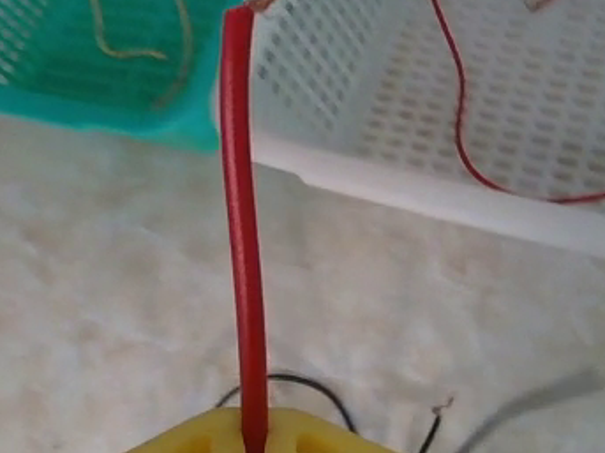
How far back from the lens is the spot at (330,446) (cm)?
approx. 8.1cm
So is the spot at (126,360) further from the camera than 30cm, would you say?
yep
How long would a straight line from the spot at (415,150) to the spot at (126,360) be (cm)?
approx. 21.4cm
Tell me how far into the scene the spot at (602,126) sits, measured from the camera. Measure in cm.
approx. 38.9cm
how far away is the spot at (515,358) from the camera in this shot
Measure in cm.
approx. 36.5cm
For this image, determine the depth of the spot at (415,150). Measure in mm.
approx. 414mm
